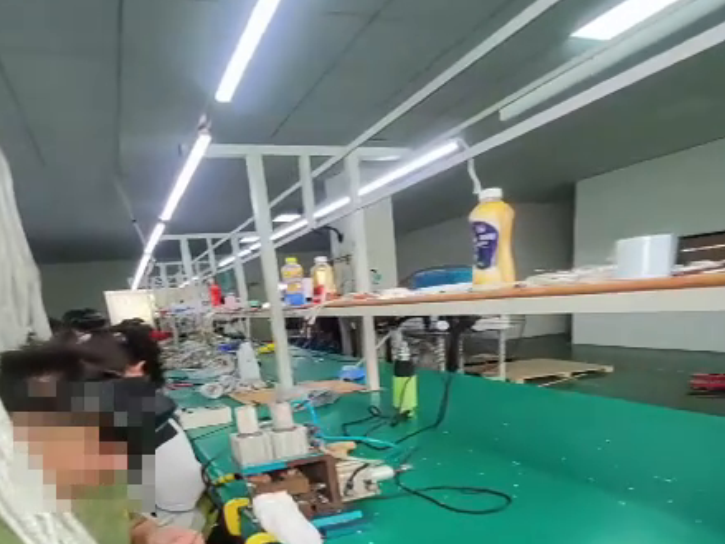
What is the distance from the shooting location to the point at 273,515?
0.636 meters

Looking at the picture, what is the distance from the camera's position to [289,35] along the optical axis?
2.925 m

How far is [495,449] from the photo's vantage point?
1.050 meters

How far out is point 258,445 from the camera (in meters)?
0.698

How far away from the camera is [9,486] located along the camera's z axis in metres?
0.318

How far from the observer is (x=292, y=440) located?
2.368 feet

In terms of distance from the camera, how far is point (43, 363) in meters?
0.588
